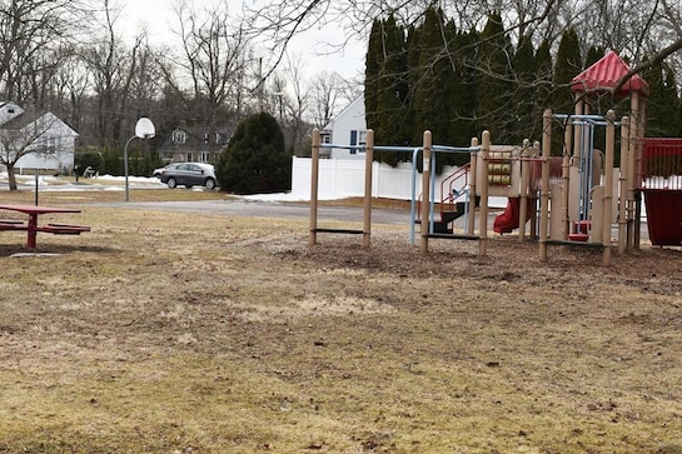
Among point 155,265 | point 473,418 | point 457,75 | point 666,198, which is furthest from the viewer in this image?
point 457,75

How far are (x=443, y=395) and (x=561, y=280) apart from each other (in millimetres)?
6467

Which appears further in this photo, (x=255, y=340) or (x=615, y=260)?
(x=615, y=260)

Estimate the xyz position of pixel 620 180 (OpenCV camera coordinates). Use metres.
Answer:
(4.26, -0.71, 14.65)

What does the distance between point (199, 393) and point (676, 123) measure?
96.9 ft

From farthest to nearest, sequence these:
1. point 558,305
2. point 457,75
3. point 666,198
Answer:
point 457,75, point 666,198, point 558,305

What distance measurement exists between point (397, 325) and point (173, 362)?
8.21 feet

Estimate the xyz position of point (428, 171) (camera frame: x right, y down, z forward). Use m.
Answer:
(1.33, -0.84, 14.56)

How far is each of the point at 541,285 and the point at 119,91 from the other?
67822 mm

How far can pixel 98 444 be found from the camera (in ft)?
15.7

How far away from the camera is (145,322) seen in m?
8.44

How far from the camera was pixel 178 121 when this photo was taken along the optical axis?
78284mm

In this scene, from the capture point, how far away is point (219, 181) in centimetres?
4308

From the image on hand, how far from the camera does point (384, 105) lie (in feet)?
124

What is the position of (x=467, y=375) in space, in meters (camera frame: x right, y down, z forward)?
(0.87, 1.03, 6.63)

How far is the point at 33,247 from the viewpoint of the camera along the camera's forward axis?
13546mm

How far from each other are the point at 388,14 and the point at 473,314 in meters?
3.23

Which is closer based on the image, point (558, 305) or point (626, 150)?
point (558, 305)

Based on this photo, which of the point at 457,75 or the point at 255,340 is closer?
the point at 255,340

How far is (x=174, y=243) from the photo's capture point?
15.7m

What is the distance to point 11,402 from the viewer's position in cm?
557

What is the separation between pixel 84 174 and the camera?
60.8 meters

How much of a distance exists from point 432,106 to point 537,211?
18396 mm
